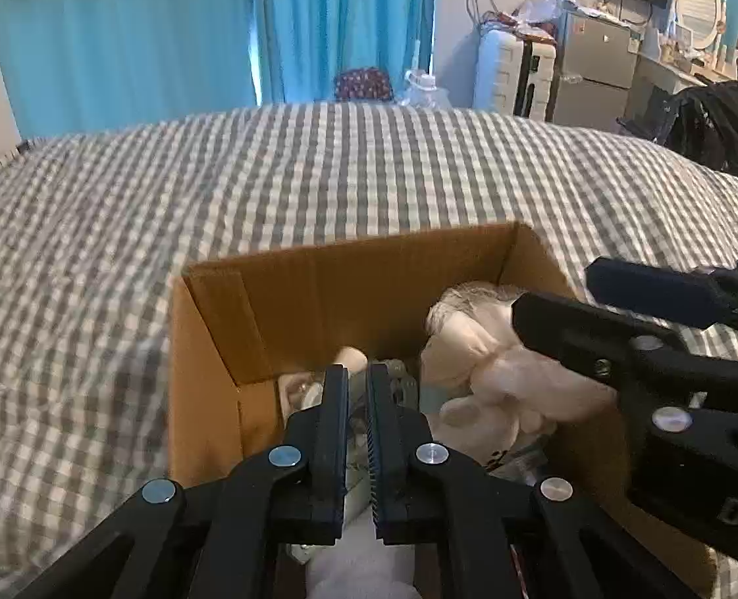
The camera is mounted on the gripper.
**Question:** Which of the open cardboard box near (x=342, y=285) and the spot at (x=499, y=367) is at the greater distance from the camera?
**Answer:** The open cardboard box near (x=342, y=285).

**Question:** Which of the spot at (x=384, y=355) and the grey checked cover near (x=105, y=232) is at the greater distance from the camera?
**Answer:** The grey checked cover near (x=105, y=232).

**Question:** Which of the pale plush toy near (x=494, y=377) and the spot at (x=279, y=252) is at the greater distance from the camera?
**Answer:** The spot at (x=279, y=252).

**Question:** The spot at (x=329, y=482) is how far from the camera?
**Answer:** 7.3 cm.

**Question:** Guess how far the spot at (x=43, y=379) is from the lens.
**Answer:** 21.8 cm.

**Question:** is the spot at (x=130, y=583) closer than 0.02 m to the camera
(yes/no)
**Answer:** No.

